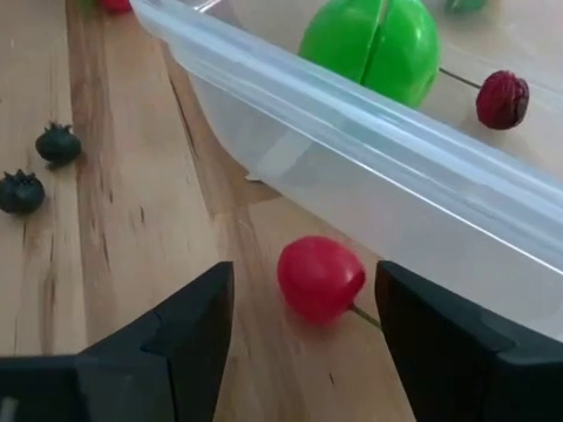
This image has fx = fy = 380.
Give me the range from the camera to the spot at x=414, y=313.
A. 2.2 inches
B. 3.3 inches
B
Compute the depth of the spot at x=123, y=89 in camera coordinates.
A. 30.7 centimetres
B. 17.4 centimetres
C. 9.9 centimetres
B
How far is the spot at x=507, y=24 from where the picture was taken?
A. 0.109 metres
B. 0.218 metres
B
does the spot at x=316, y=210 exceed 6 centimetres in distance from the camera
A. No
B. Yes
B
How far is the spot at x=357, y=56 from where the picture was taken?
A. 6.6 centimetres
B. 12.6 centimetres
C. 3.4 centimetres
B
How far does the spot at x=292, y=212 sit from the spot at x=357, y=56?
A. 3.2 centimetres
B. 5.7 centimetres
B
